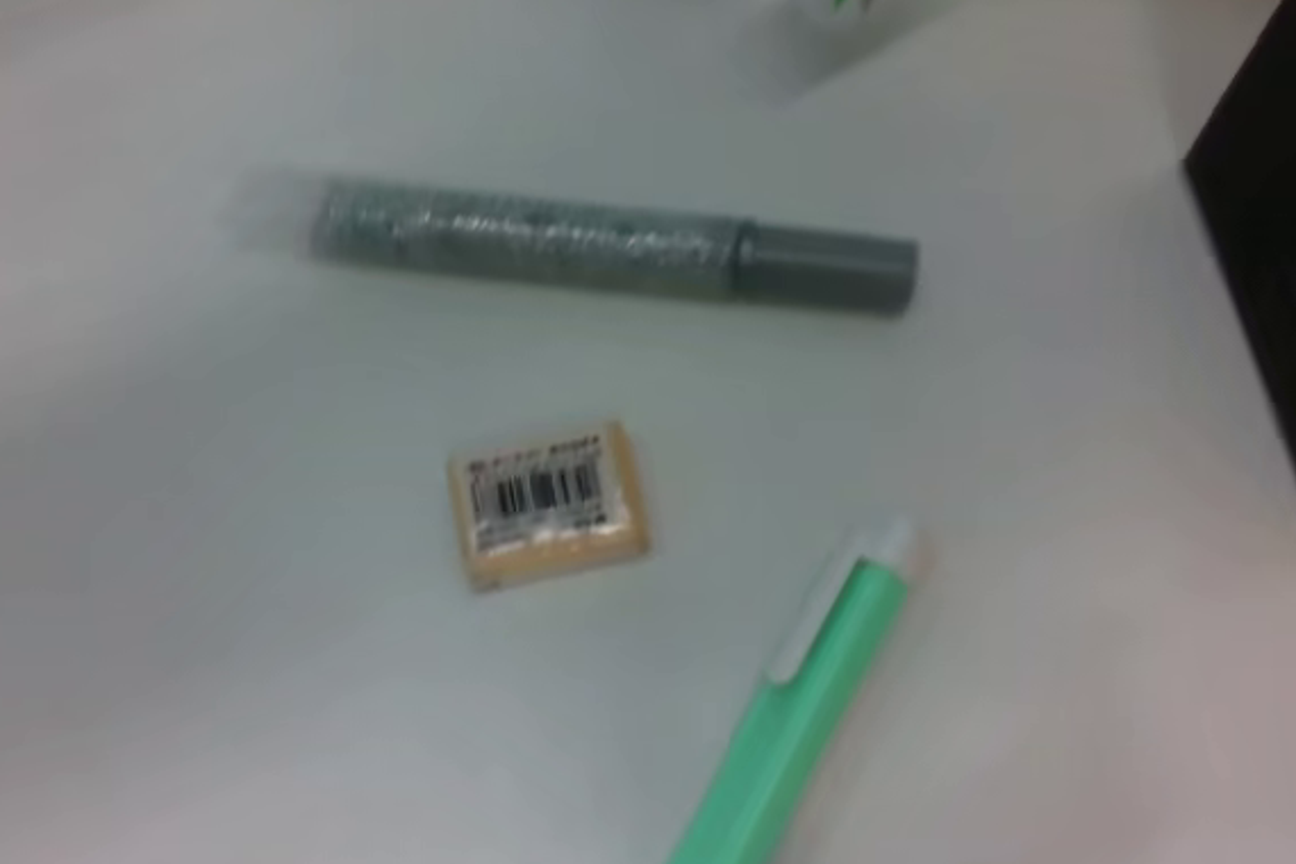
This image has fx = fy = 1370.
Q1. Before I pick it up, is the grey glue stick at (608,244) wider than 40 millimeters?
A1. No

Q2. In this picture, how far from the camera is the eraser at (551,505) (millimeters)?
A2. 233

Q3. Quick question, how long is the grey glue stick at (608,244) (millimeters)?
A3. 120

